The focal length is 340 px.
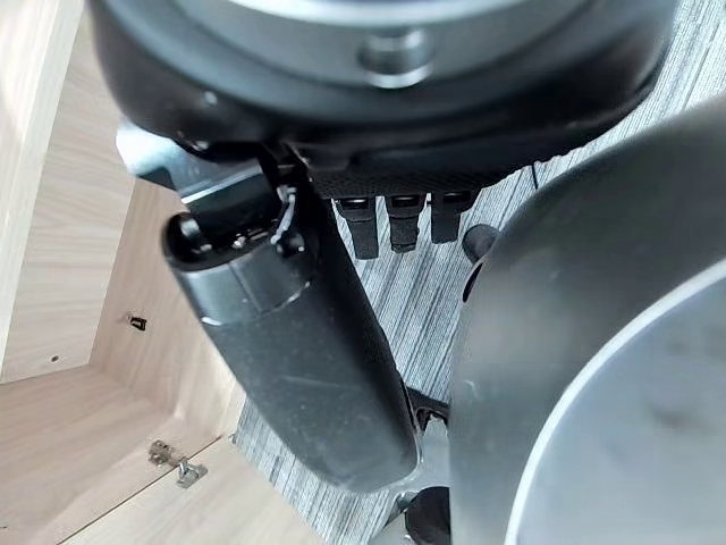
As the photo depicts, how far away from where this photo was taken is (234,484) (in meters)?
0.549

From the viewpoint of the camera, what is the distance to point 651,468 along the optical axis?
8.0 cm

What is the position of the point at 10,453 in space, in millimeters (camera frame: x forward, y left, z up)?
(418, 438, -212)

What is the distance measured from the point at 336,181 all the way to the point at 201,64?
2.7 cm

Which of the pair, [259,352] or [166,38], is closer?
[166,38]

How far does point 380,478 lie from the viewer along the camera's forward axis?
9.2 centimetres

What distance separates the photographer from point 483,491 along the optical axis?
94 millimetres

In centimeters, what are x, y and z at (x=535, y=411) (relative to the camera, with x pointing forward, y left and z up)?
(7.0, -3.6, -2.6)

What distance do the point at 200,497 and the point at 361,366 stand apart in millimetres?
563

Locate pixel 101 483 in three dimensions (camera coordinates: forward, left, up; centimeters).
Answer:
(43.5, 33.3, -25.5)

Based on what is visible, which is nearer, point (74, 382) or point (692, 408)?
point (692, 408)

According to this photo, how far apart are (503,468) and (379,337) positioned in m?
0.049

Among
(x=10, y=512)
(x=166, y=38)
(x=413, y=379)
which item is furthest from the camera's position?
(x=413, y=379)

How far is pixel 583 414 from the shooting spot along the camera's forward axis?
3.02 inches

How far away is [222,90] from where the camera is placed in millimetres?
41

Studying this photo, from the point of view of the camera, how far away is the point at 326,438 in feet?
0.261

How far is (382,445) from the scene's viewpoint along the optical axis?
85mm

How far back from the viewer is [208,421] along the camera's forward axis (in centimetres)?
58.7

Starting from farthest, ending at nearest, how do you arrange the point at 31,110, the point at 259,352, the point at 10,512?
the point at 10,512, the point at 31,110, the point at 259,352

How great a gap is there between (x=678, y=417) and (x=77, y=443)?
63.9 cm

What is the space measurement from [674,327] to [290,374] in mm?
79

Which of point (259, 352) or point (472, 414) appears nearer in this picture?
point (259, 352)

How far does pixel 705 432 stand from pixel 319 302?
0.094 meters
